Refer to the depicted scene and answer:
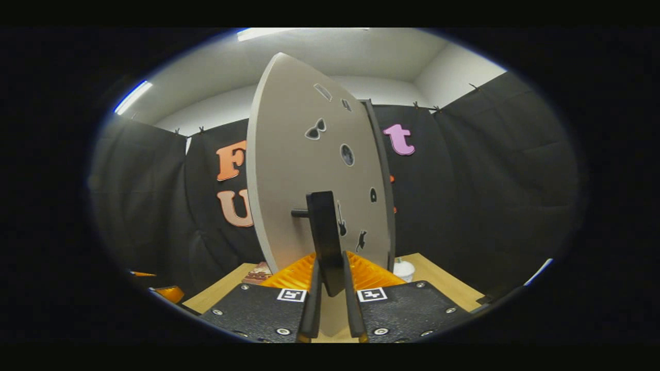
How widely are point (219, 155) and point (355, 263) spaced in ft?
3.69

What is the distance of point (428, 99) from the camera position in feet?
3.13

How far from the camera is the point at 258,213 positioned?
11.3cm

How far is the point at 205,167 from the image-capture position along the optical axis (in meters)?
0.77

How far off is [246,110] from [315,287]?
1357 mm

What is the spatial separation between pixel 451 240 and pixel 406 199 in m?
0.57

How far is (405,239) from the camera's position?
0.92 m

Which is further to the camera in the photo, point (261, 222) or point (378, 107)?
point (378, 107)

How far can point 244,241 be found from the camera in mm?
906

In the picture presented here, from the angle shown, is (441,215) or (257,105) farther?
(441,215)

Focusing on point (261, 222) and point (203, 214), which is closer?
point (261, 222)

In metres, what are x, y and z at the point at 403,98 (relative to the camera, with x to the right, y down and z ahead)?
(0.655, -1.010, 0.972)

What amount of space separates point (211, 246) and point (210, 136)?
0.91 meters

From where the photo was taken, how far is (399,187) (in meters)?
0.91

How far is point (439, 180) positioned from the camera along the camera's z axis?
33.67 inches

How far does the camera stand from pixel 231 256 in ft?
2.93

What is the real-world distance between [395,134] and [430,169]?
1.161ft

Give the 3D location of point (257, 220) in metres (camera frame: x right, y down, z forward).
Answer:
(-0.059, 0.021, 0.114)

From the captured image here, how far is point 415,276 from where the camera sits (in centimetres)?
53.0

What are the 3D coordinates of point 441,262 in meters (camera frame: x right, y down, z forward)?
(0.888, 0.581, 0.874)

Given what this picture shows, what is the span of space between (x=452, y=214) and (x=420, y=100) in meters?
1.20

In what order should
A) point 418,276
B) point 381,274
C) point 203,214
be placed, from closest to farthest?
point 381,274, point 418,276, point 203,214

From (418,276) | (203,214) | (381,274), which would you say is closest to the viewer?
(381,274)
